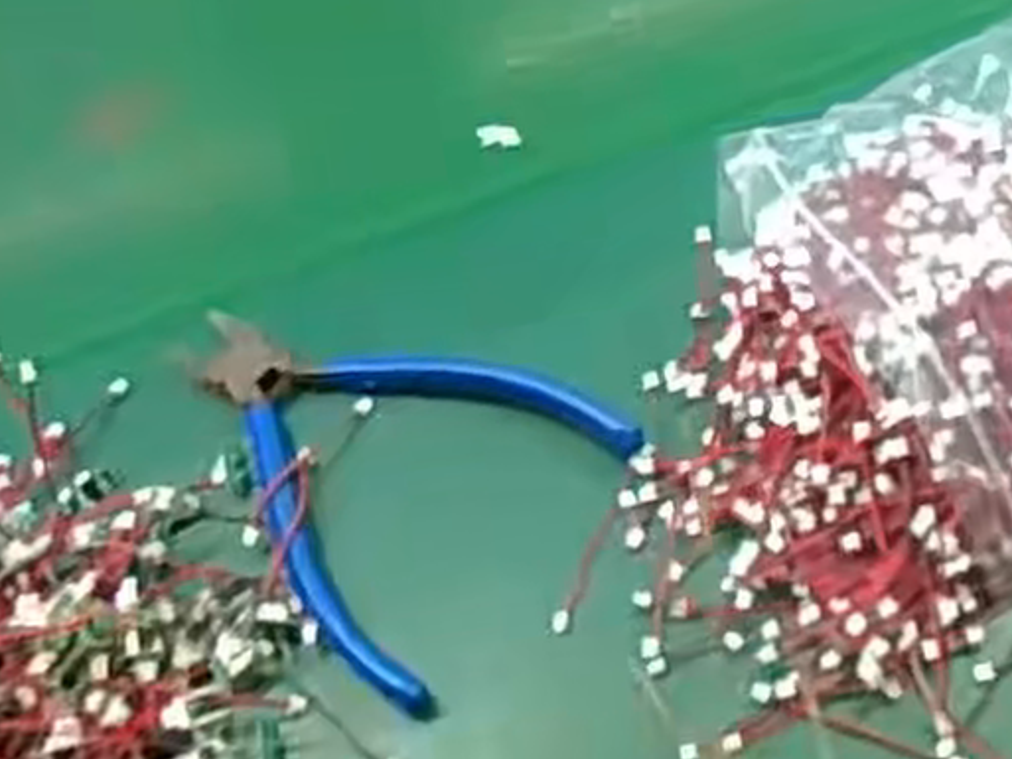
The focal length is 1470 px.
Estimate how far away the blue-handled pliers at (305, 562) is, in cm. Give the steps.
Edge pixels: (216, 320), (433, 716)
Physical size across the view ≈ 13.5 cm
Apparent size = √((433 - 216)² + (716 - 320)²) = 452 px
Distance = focal length × physical size / apparent size = 1470 × 13.5 / 452 = 43.9 cm
